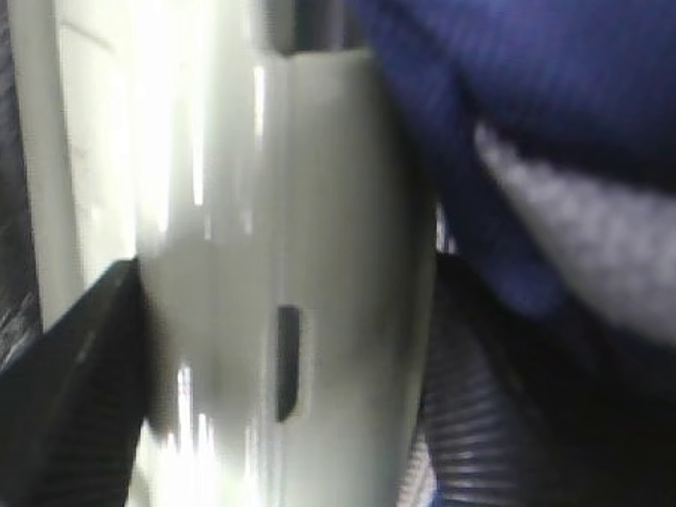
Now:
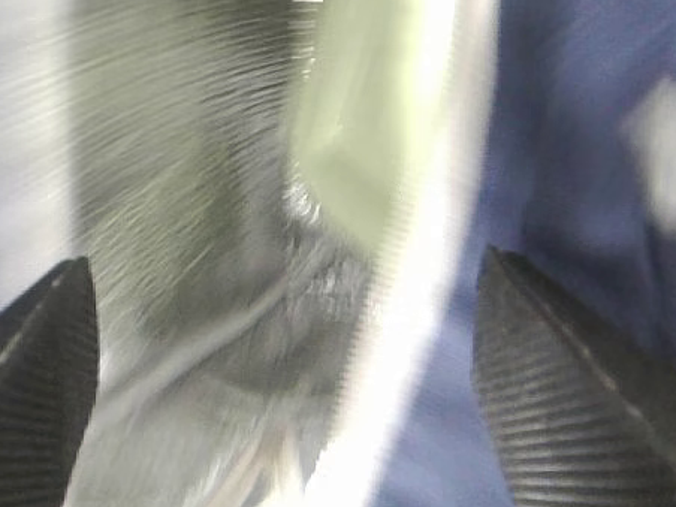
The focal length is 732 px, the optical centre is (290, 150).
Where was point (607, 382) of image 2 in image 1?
on the gripper
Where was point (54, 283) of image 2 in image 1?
on the gripper
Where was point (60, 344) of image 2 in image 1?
on the gripper
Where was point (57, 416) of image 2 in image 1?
on the gripper
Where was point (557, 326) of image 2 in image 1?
on the gripper
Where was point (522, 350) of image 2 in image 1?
on the gripper
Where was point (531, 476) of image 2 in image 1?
on the gripper
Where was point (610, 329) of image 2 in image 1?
on the gripper
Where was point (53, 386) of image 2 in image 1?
on the gripper
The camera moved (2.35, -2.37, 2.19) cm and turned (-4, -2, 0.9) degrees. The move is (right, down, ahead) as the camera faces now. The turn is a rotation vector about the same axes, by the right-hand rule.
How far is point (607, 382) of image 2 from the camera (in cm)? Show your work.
In image 1: it moves with the camera, so can't triangulate
Estimated depth ≈ 8.0 cm
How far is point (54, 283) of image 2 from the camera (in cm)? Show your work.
In image 1: it moves with the camera, so can't triangulate
Estimated depth ≈ 10.5 cm
